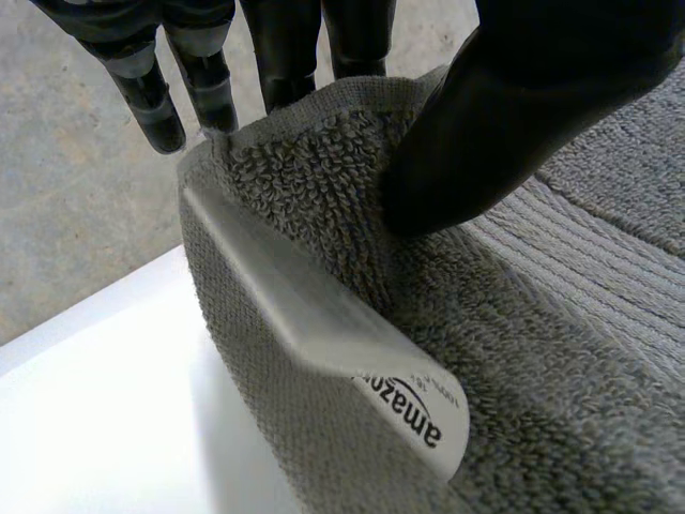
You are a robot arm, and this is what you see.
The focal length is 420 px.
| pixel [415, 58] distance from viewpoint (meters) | 0.620 |
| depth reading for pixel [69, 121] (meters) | 0.453 |
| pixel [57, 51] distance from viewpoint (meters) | 0.435 |
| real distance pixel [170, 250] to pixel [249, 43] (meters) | 0.275 |
